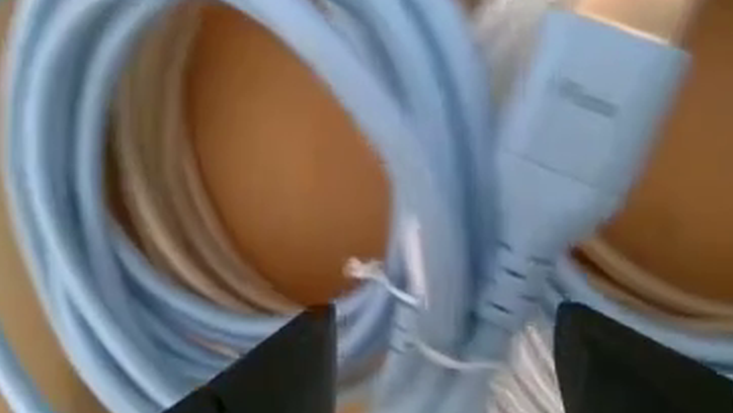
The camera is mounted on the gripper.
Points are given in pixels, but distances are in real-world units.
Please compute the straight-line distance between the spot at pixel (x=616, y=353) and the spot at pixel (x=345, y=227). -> 5.1 inches
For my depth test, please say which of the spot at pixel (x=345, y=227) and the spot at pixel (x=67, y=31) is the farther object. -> the spot at pixel (x=345, y=227)
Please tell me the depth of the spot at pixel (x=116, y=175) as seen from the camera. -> 7.6 inches
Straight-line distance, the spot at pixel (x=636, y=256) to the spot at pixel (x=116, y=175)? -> 5.9 inches
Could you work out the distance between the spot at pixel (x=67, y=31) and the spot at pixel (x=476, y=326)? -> 4.6 inches
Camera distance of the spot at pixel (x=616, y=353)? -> 3.3 inches
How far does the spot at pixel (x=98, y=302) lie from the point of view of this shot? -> 6.9 inches
